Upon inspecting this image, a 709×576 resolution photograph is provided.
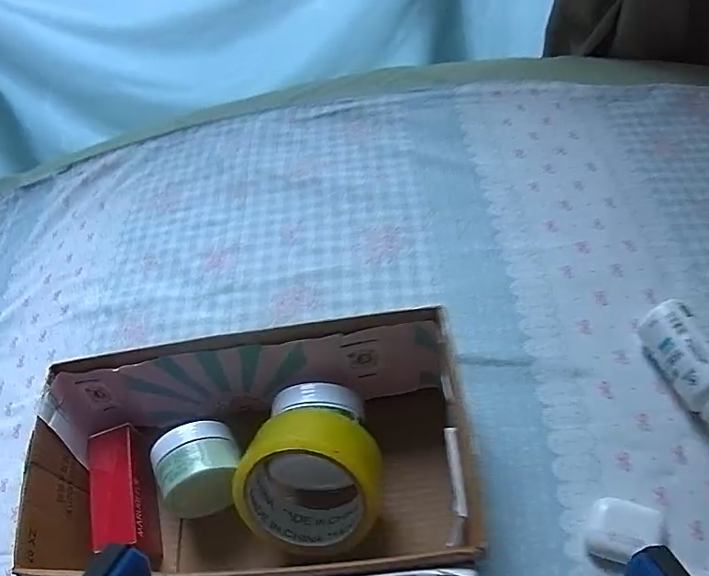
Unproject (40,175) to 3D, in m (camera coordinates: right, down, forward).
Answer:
(-0.506, -0.202, 0.804)

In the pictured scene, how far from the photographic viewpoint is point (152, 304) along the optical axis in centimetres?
55.7

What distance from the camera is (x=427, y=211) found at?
564mm

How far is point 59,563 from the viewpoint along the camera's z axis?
0.335m

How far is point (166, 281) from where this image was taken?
575 mm

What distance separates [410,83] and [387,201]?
24.4cm

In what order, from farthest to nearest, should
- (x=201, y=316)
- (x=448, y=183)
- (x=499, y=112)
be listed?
(x=499, y=112) > (x=448, y=183) > (x=201, y=316)

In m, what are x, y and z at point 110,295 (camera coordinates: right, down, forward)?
(-0.269, 0.001, 0.582)

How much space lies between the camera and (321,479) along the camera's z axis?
0.357m

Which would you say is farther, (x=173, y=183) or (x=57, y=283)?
(x=173, y=183)

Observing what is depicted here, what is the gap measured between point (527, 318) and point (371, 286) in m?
0.143

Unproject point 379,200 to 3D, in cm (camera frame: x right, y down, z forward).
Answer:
(2.5, -9.3, 58.7)

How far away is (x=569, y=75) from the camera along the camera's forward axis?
2.264 ft

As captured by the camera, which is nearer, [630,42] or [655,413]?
[655,413]

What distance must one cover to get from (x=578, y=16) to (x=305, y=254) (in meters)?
0.571

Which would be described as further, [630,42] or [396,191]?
[630,42]

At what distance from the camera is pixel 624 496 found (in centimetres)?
34.8

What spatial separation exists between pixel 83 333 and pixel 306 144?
0.341m

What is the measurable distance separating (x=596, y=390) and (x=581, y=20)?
2.012ft

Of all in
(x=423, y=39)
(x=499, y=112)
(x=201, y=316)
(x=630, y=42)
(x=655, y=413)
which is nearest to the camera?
(x=655, y=413)

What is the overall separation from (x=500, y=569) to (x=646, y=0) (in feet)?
2.512

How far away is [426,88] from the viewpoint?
0.713 meters

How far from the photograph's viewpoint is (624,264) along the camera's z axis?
476mm
